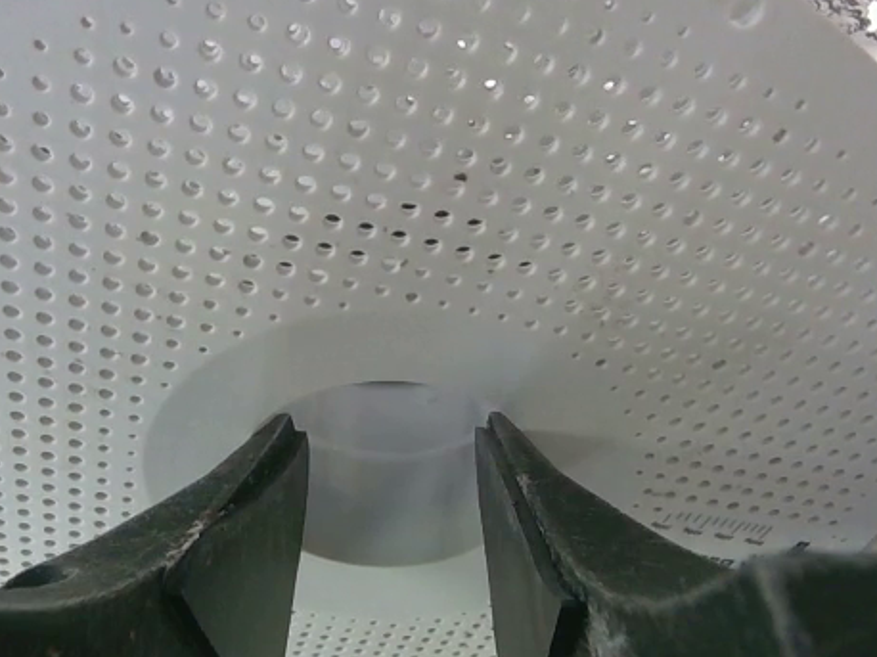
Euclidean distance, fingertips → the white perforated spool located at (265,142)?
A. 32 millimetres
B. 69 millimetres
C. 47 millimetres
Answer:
B. 69 millimetres
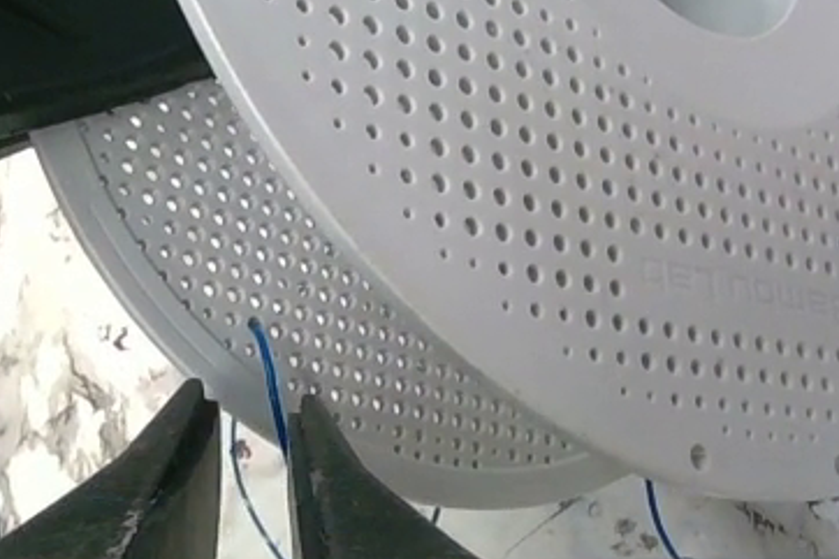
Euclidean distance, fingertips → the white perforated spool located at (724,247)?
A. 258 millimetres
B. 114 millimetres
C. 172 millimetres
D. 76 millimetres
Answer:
D. 76 millimetres
